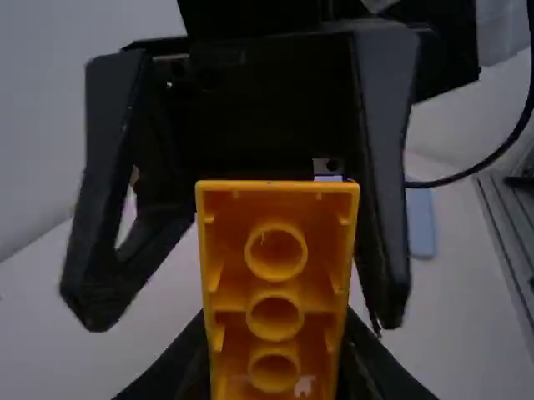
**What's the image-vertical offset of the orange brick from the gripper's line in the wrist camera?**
Around 2.5 cm up, I think.

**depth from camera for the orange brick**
It's roughly 7.1 cm from the lens.

